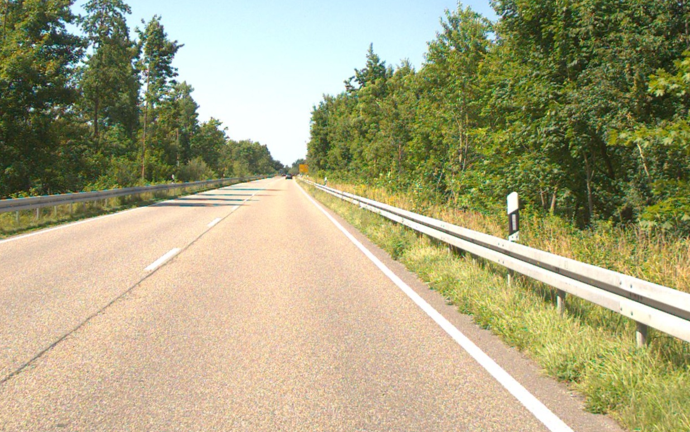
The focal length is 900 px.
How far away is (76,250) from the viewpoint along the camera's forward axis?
17278mm

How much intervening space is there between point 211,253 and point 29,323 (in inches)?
326

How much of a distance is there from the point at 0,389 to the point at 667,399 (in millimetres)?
4414

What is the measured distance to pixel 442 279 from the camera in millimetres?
12434

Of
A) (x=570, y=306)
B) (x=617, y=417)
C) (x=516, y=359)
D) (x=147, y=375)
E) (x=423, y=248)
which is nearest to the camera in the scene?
(x=617, y=417)

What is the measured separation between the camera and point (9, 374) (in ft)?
22.3

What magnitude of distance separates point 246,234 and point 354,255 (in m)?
5.83

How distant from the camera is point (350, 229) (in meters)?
25.1

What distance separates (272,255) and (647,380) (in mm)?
11274

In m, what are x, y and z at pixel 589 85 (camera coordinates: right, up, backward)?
(5.31, 2.71, -19.82)

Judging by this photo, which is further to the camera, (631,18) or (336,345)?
(631,18)

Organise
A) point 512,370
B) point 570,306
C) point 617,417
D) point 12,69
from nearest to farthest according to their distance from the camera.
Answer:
point 617,417
point 512,370
point 570,306
point 12,69

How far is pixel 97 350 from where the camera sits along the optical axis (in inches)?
303

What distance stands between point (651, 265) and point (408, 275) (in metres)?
3.73

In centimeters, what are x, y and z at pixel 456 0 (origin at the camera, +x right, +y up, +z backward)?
(403, 743, -3260)

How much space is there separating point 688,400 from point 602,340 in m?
1.65

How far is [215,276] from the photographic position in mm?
13335

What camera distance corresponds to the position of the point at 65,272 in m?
13.5

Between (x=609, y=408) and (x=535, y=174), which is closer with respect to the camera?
(x=609, y=408)

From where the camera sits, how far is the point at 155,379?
6.71 meters

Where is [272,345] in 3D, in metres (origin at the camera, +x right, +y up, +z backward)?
(-0.66, -1.12, -8.26)

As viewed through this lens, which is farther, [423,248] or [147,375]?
[423,248]

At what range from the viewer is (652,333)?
7211 millimetres
